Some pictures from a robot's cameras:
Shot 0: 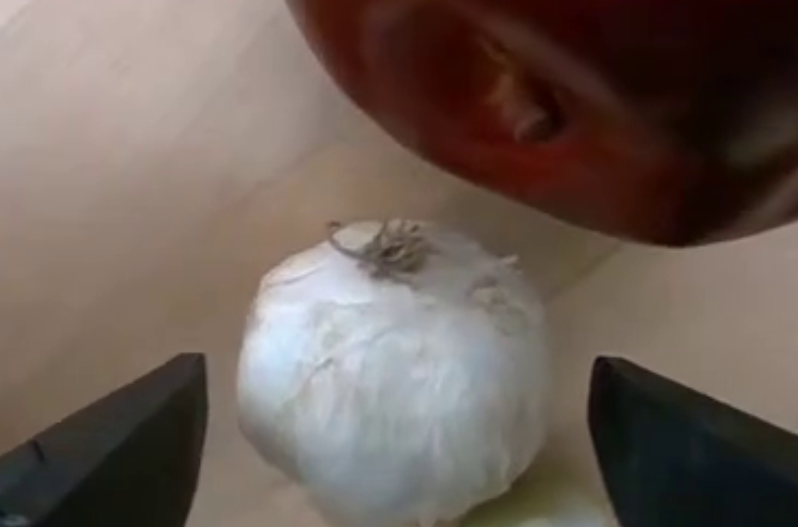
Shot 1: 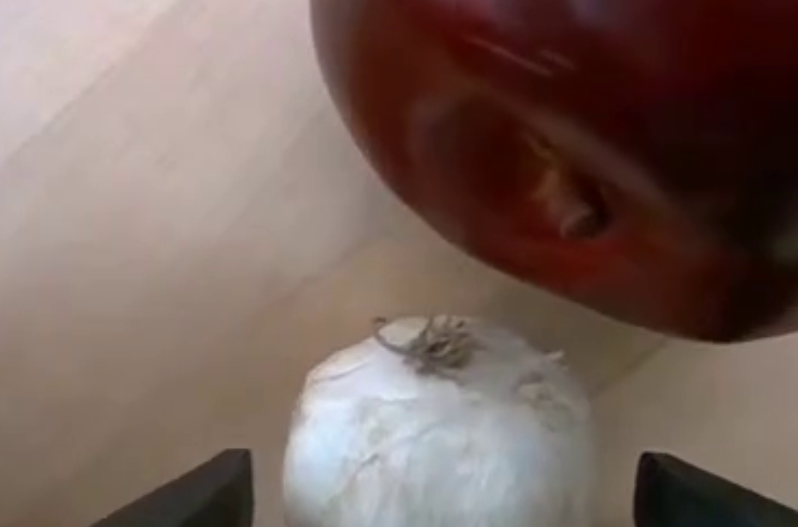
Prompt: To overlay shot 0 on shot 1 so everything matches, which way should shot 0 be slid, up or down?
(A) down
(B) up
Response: A

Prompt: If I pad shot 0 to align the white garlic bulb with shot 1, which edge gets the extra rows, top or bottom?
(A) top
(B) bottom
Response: A

